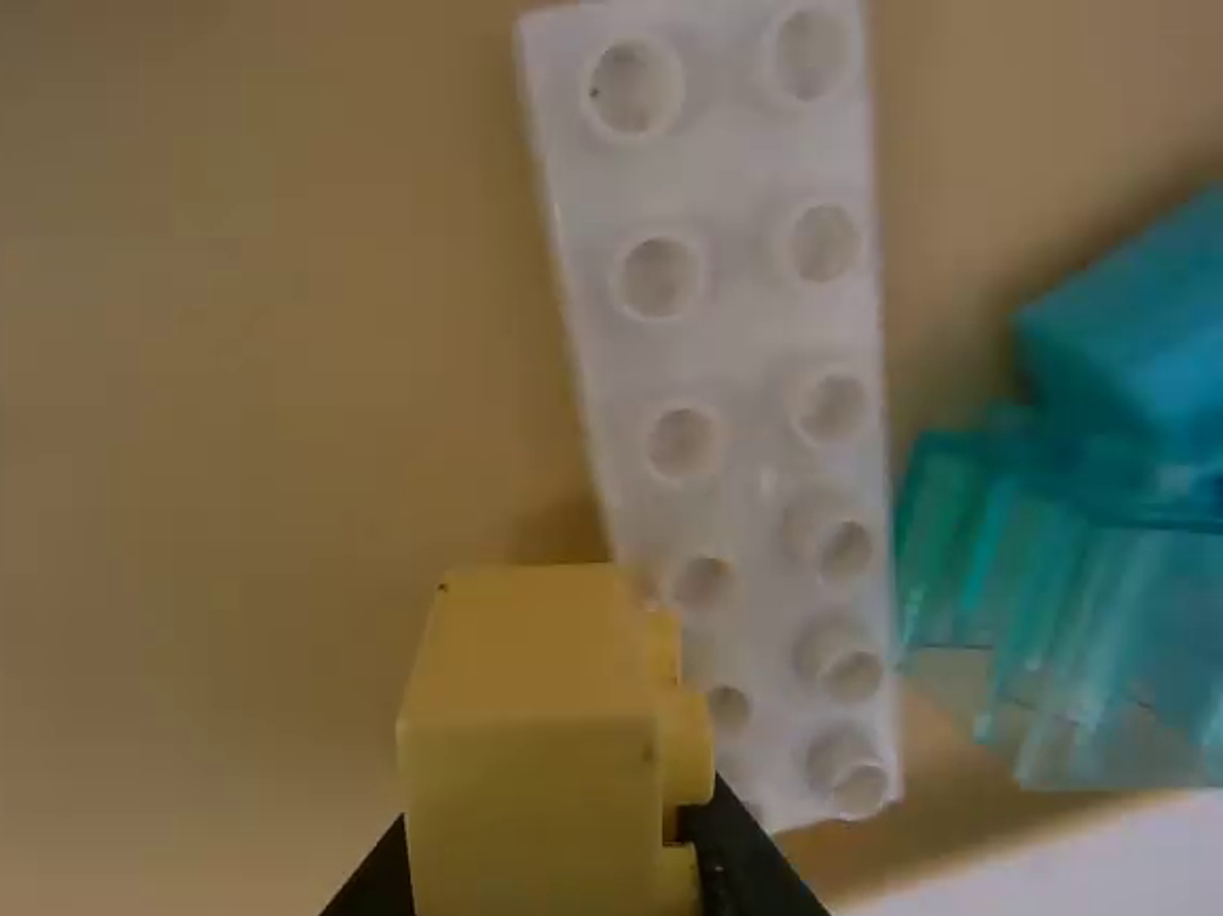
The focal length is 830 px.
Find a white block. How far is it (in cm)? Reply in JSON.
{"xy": [716, 318], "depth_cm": 8.5}
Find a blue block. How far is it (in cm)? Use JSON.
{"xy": [1150, 331], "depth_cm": 8.4}
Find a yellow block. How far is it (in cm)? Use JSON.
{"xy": [525, 739], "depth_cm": 6.3}
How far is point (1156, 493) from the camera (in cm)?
8.1
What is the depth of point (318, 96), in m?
0.080
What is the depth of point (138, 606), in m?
0.092
